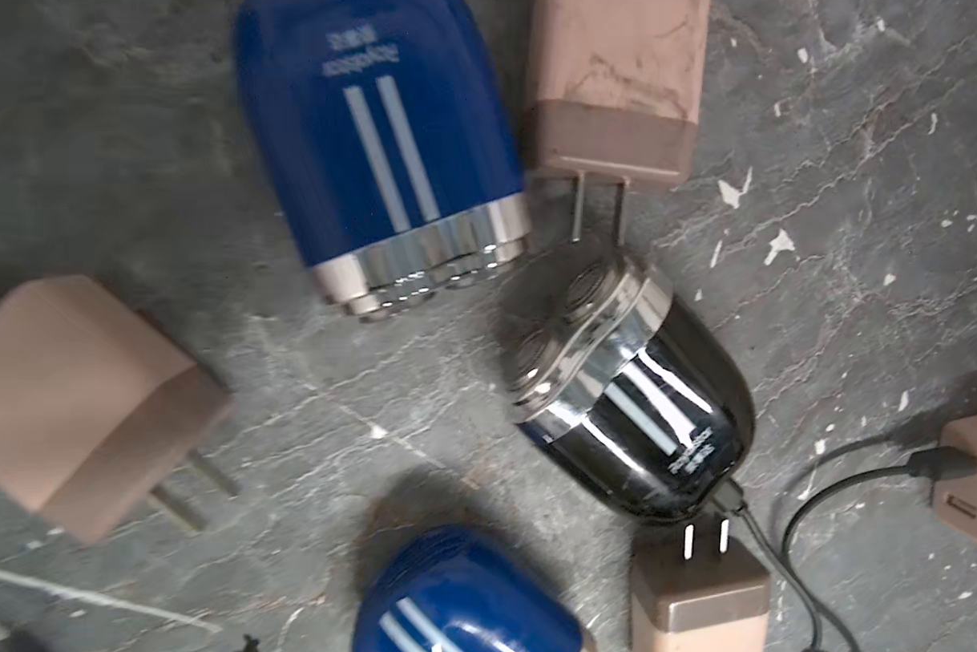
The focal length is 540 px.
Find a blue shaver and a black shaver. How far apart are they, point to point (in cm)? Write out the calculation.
Blue shaver: pixel (373, 105), depth ≈ 10.9 cm
Black shaver: pixel (629, 390), depth ≈ 13.7 cm
Offset across the image ≈ 7.9 cm
Depth offset = 13.7 - 10.9 = 2.8 cm
Total distance = √(offset across the image² + depth offset²) = √(7.9² + 2.8²) = 8.4 cm
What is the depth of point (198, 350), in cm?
14.4
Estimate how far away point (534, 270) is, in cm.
15.9
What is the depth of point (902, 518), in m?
0.21
